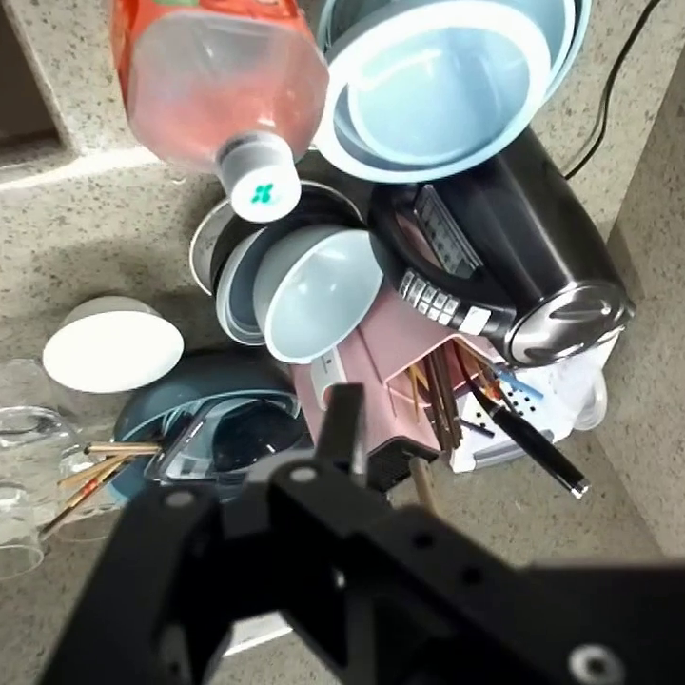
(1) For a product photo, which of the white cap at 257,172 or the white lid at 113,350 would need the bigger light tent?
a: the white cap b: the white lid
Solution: b
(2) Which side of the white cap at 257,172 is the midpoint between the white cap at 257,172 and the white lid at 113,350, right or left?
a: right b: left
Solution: b
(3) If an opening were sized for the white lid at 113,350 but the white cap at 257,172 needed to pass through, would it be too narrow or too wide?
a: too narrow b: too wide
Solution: b
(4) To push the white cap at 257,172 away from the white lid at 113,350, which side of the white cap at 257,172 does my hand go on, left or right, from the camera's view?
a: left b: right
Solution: a
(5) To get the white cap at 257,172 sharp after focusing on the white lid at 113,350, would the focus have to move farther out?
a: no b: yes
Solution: a
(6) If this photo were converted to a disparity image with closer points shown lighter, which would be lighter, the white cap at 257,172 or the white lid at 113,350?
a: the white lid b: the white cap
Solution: b
